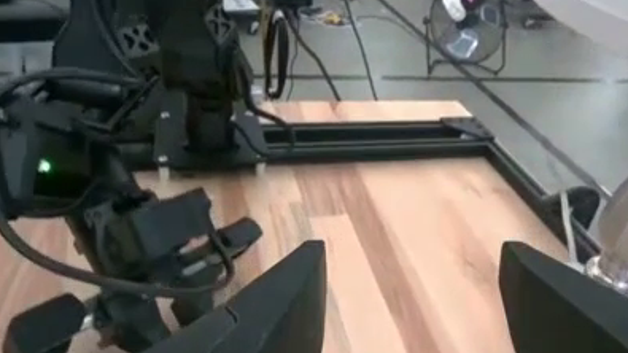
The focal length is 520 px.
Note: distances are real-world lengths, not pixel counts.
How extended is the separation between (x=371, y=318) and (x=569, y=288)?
1.209 ft

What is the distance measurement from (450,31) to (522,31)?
122.2cm

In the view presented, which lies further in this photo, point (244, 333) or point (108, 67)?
point (108, 67)

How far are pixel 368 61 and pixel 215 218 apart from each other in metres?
2.792

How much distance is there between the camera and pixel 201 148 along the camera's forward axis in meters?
0.596

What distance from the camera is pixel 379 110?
75.3cm

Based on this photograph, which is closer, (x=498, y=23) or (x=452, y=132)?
(x=452, y=132)

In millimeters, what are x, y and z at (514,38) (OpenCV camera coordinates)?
(1555, -1068, 3848)

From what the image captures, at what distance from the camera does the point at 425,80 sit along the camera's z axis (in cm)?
303.1

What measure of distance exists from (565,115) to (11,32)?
2.799 meters

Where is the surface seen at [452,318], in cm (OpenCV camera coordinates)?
(12.0, 12.3, 43.7)

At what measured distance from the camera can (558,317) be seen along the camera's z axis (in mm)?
77

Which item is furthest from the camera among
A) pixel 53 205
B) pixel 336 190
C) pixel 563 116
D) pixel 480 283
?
pixel 563 116

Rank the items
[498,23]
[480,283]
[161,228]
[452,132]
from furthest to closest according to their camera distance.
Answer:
[498,23] > [452,132] > [480,283] > [161,228]

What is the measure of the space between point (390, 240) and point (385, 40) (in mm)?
3188

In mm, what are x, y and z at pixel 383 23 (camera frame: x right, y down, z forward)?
(534, -1159, 3848)

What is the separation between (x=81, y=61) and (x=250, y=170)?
0.244m

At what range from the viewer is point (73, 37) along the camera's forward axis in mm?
389

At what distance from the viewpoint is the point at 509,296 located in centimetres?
9.7

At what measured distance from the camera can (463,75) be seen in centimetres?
318.4

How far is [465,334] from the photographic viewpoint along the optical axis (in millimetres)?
423

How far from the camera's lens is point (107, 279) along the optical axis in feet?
1.079

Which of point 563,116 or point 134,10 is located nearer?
point 134,10
